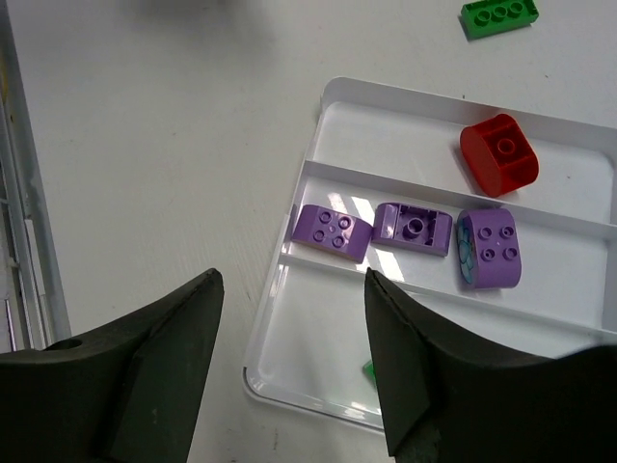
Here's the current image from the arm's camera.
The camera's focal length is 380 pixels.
pixel (440,250) observed depth - 30.0 cm
pixel (231,177) observed depth - 34.7 cm
pixel (238,208) observed depth - 34.0 cm
pixel (242,313) observed depth - 32.0 cm
pixel (322,122) observed depth - 35.1 cm
pixel (336,294) observed depth - 31.5 cm
distance pixel (336,294) to pixel (231,177) - 14.3 cm
pixel (254,332) camera depth - 29.2 cm
